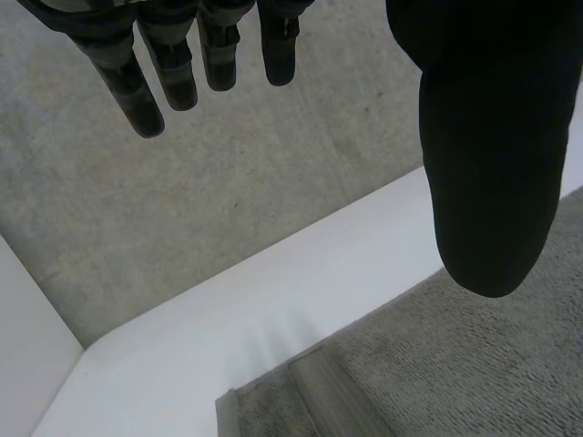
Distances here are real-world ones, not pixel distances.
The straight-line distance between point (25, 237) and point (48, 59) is 0.288 m.
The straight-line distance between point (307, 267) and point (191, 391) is 0.231 m.
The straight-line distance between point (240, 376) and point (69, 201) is 0.450 m.
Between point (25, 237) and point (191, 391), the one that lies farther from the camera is point (25, 237).
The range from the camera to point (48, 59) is 0.555 m.
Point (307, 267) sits 0.519 m from the camera.
